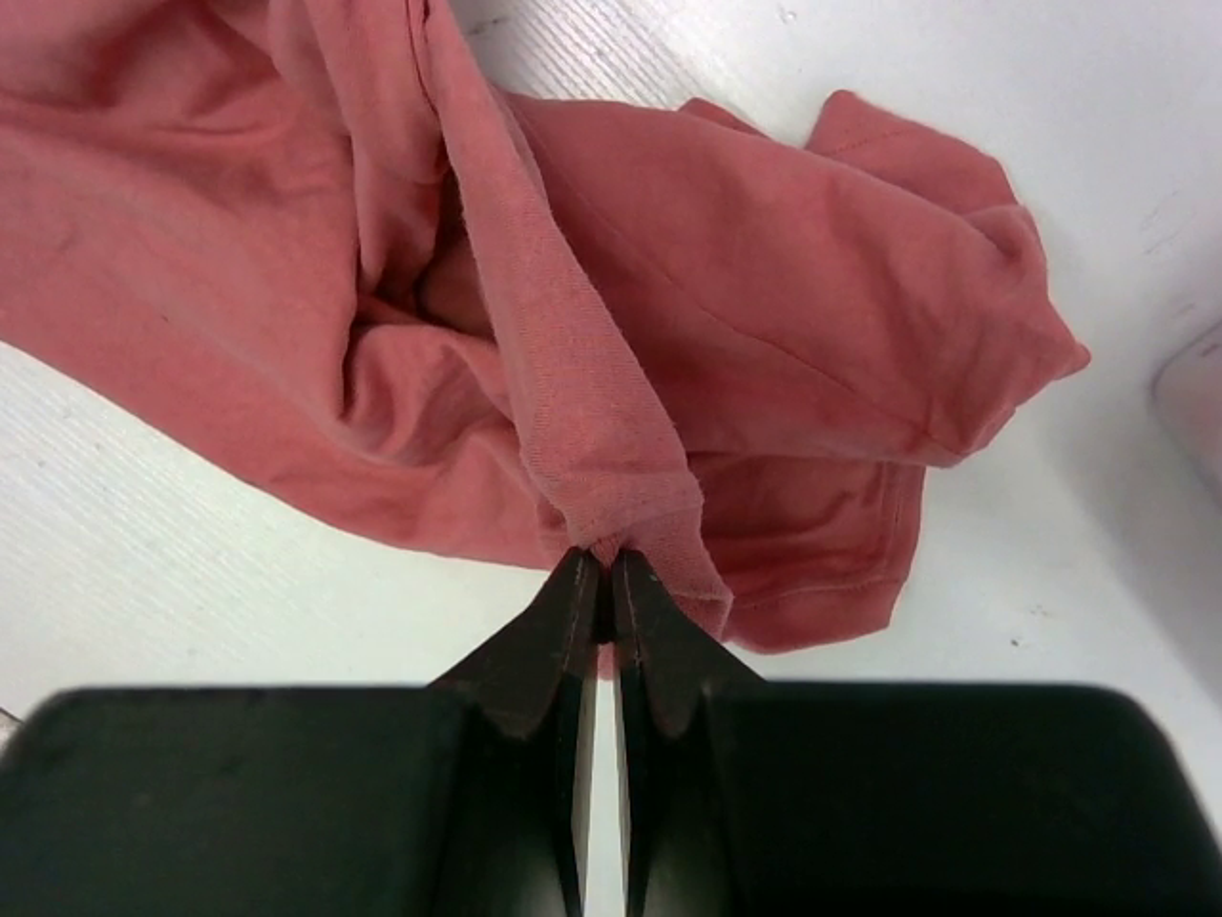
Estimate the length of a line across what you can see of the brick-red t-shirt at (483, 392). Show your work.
Real size ≈ 15.9 cm
Opposite edges: (438, 552), (567, 103)
Size in the image = √((567 - 438)² + (552 - 103)²) = 467 px
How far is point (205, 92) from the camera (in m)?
0.231
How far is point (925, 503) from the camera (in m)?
0.289
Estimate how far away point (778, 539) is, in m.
0.265
